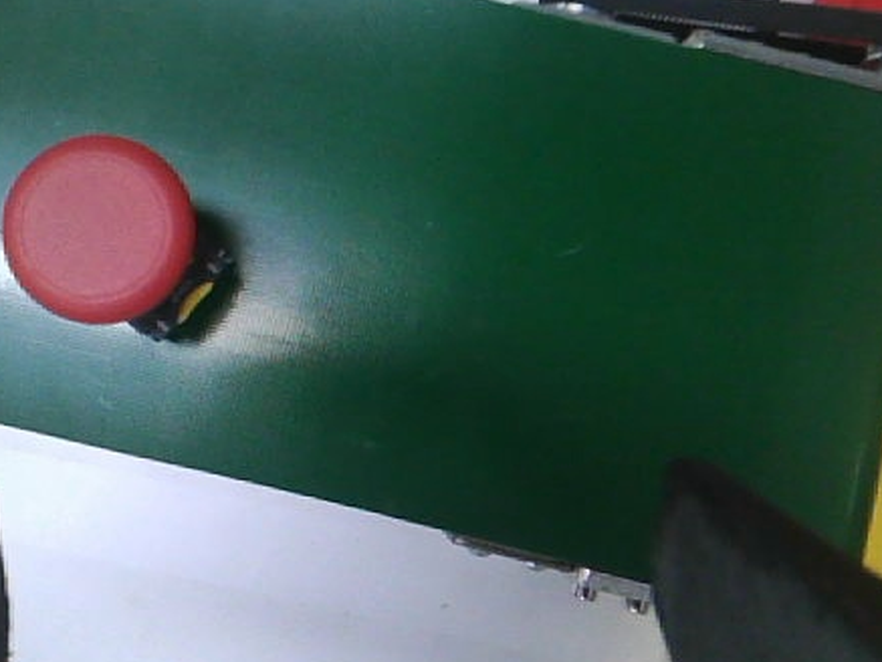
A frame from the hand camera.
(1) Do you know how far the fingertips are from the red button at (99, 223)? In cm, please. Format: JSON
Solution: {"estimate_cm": 9.8}
